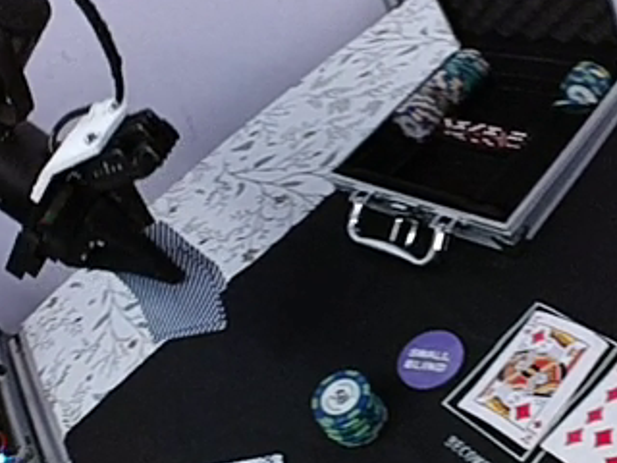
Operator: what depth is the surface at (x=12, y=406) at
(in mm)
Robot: Approximately 633 mm.
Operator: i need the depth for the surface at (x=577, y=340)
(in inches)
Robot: Approximately 15 in.
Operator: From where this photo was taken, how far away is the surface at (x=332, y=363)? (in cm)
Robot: Approximately 47 cm.
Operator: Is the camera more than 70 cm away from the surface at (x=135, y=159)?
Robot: No.
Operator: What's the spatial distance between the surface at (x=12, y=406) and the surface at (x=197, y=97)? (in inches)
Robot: Approximately 18 in.
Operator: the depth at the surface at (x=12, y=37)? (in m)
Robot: Approximately 0.33 m.
